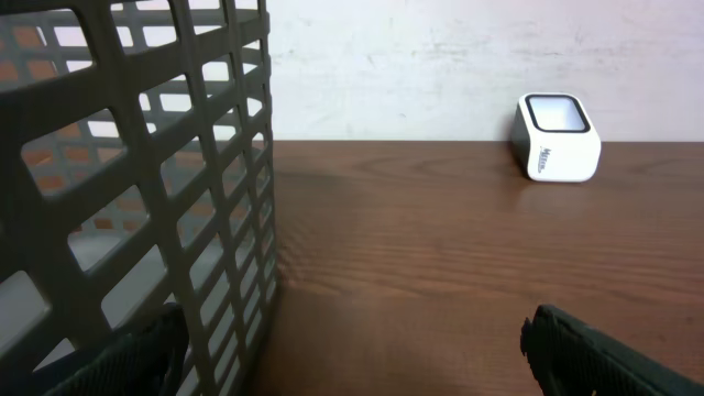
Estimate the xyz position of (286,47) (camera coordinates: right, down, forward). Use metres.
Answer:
(-0.103, -0.228, 0.539)

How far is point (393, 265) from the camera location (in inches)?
13.50

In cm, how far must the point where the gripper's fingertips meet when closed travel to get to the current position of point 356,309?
21.2

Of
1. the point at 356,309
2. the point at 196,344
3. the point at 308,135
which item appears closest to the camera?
the point at 196,344

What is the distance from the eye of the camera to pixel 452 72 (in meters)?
0.548

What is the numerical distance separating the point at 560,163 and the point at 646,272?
173 millimetres

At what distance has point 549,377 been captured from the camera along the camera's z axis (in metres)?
0.081

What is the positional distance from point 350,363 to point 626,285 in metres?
0.257

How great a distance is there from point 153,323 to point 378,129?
546 mm

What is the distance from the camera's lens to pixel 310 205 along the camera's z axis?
437 millimetres

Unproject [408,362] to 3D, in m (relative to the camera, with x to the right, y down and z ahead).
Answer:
(0.039, 0.118, 0.257)

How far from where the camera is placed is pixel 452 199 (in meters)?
0.442

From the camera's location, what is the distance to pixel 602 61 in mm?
530

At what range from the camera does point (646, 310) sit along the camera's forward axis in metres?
0.293

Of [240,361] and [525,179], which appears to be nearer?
[240,361]

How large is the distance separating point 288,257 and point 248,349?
0.125 metres

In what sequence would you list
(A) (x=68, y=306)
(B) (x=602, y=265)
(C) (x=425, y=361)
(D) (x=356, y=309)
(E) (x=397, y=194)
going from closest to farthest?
(A) (x=68, y=306), (C) (x=425, y=361), (D) (x=356, y=309), (B) (x=602, y=265), (E) (x=397, y=194)

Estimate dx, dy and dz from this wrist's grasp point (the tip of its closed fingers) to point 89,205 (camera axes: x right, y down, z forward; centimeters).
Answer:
(-6.7, -3.2, -0.4)

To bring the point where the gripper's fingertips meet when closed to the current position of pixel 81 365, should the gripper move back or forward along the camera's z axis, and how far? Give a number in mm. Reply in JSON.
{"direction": "back", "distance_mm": 31}

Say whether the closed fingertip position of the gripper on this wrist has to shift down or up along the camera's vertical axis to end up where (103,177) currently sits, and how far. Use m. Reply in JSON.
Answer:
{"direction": "up", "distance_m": 0.039}

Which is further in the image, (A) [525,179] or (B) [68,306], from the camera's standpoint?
(A) [525,179]

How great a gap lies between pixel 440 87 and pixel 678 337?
16.51 inches

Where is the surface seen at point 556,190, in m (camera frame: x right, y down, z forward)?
(0.259, -0.010, 0.457)

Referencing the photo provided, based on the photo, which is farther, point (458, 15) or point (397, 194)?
point (458, 15)

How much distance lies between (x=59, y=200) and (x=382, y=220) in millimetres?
338

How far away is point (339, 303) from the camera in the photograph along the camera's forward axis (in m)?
0.305

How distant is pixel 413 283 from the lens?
323 millimetres
